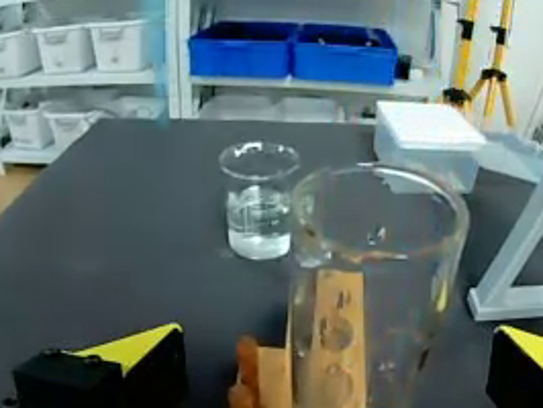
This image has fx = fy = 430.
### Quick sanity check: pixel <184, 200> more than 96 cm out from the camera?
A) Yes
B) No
B

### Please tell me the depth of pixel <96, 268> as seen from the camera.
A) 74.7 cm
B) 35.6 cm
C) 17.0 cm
B

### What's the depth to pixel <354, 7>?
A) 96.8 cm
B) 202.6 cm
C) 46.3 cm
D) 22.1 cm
B

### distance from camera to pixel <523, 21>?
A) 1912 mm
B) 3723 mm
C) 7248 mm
A

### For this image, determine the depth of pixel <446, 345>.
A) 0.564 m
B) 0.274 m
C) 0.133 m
B

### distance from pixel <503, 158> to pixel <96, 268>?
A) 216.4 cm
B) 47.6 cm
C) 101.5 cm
B

